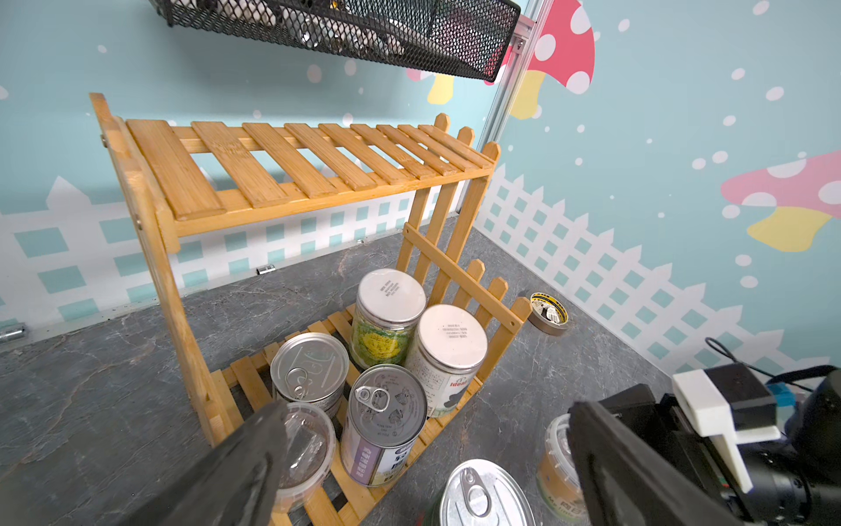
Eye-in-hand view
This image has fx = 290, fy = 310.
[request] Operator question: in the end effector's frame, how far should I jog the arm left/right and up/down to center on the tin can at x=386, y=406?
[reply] Left by 3.5cm, then down by 15.2cm
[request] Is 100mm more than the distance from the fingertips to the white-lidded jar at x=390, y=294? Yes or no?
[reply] No
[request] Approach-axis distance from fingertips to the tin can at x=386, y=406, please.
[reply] 12.1cm
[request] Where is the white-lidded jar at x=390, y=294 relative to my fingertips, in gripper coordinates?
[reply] Left by 4.2cm, then down by 11.4cm, then forward by 23.6cm
